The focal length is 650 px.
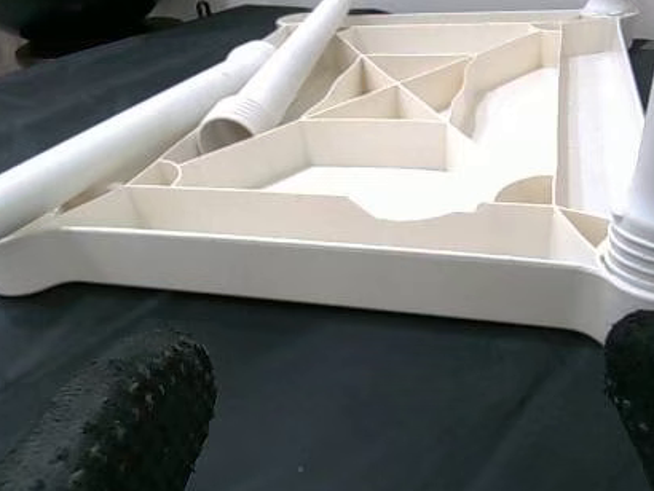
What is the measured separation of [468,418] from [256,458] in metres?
0.08

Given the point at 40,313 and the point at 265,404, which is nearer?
the point at 265,404

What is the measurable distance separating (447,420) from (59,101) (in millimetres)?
541

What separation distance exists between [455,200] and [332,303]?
11.0 centimetres

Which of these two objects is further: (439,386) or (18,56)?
(18,56)

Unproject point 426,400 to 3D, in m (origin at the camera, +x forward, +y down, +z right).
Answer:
(0.238, 0.058, 0.037)

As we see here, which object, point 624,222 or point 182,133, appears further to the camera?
point 182,133

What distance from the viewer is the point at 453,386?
0.24 metres

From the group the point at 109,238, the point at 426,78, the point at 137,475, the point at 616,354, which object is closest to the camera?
the point at 137,475

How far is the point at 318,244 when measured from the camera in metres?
0.28

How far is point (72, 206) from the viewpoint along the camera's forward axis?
1.148 ft

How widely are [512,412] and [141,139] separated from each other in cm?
26.6

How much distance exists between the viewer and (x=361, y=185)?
1.275 ft

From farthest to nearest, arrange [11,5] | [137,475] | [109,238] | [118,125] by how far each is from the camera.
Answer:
[11,5], [118,125], [109,238], [137,475]

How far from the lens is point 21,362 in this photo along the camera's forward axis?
0.939ft

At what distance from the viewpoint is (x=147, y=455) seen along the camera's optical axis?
0.08 meters

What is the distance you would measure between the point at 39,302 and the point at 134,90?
0.36 meters

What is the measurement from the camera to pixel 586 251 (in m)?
0.26

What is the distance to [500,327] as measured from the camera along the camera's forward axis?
0.878 feet

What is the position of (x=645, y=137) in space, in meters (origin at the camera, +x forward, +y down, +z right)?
(0.217, -0.037, 0.109)

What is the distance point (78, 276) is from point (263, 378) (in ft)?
0.41

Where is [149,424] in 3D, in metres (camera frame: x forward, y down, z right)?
(0.077, 0.021, -0.021)

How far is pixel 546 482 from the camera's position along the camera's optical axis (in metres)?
0.20
